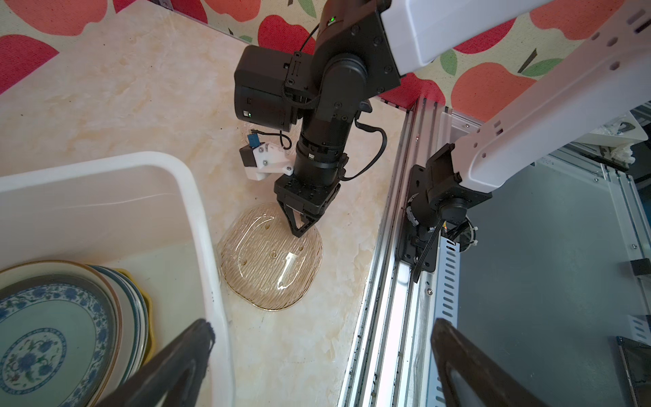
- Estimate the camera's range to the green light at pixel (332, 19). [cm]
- ~18.6 cm.
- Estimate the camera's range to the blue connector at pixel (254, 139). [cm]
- ~29.5 cm.
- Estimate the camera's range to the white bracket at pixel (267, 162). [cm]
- ~30.8 cm.
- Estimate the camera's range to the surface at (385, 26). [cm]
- ~15.7 cm.
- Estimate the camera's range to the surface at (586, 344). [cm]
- ~38.9 cm.
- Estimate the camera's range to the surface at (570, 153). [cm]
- ~58.9 cm.
